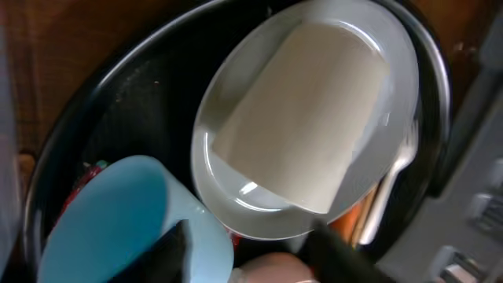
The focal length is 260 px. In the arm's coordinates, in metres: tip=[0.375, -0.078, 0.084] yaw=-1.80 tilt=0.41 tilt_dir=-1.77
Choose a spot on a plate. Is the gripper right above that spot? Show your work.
Plate: at (250, 211)
Going straight down, the gripper lands at: (200, 143)
Offset right in the picture ≈ 0.037 m
Offset up in the picture ≈ -0.070 m
Picture right, in the arm's axes = (cos(yaw), sin(yaw)) = (cos(-1.80), sin(-1.80)) = (-0.227, -0.974)
Picture up, in the arm's axes = (-sin(yaw), cos(yaw)) = (0.974, -0.227)
Move = offset right × picture right + offset up × picture up = 0.037 × (-0.227, -0.974) + (-0.070) × (0.974, -0.227) = (-0.077, -0.020) m
New position = tip + move = (0.375, -0.078) + (-0.077, -0.020) = (0.298, -0.098) m
Distance to move = √((-0.077)² + (-0.020)²) = 0.080 m
Lined up (within 0.02 m)? 0.080 ≥ 0.02, so no
